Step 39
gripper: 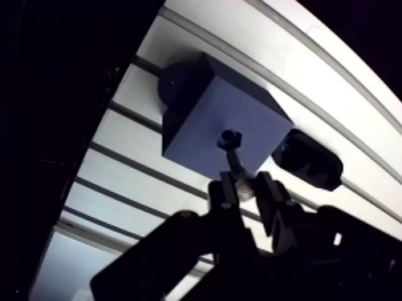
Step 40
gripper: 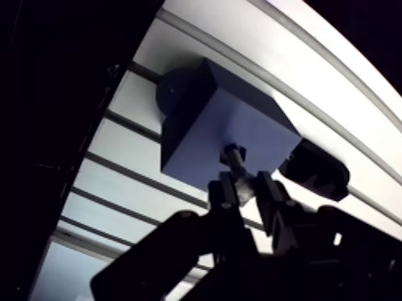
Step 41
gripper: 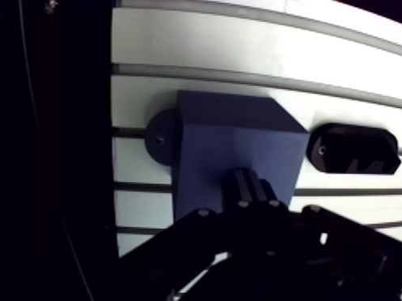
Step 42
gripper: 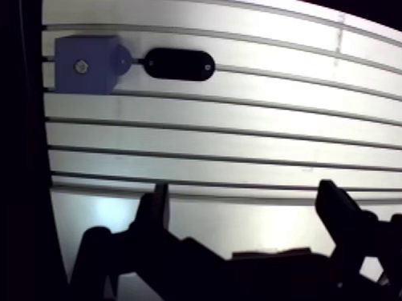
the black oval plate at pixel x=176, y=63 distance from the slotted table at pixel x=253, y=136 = 17.4 cm
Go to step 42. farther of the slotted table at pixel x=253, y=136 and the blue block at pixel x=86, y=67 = the slotted table
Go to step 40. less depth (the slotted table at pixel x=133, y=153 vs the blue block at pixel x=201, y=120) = the blue block
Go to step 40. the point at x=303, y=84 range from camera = 26.6 cm
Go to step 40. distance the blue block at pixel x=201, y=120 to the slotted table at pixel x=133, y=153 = 11.3 cm
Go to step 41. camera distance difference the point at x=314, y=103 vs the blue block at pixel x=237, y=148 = 6.9 cm
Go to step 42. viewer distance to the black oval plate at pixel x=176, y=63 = 42.9 cm
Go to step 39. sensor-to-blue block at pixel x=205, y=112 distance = 21.8 cm
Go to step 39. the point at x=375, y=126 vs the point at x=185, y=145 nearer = the point at x=185, y=145
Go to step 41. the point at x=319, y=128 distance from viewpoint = 25.0 cm
